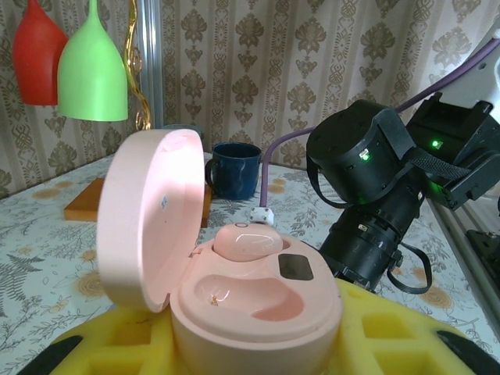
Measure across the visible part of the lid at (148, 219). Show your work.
Actual span ≈ 3.6 cm
Endpoints: (136, 308), (162, 130)
Span in pixels = √((162 - 136)² + (308 - 130)²) = 180 px
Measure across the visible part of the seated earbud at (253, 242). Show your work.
Actual span ≈ 1.9 cm
Endpoints: (214, 242), (282, 242)
Span in pixels = 282 - 214 = 68 px
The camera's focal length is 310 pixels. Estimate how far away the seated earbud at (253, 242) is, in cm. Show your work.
Depth = focal length · actual span / span in pixels = 310 · 1.9 / 68 = 8.7 cm
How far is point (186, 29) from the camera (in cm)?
74.0
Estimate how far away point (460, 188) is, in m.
0.243
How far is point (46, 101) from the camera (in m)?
0.396
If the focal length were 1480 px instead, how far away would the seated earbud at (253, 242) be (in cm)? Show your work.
Depth = focal length · actual span / span in pixels = 1480 · 1.9 / 68 = 41.4 cm
